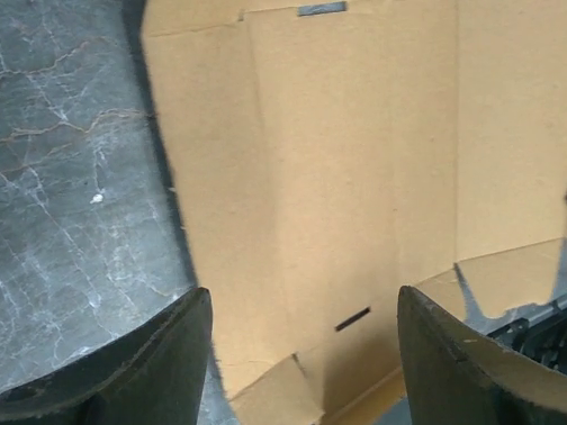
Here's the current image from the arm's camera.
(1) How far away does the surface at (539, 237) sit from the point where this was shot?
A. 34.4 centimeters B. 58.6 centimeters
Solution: A
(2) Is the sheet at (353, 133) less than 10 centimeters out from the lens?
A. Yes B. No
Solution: B
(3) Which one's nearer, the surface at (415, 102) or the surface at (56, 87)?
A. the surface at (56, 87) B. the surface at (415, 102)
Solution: A
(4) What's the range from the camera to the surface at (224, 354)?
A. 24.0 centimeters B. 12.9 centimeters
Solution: A
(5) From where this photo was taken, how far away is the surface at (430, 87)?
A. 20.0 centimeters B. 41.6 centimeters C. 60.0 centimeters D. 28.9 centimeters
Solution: D
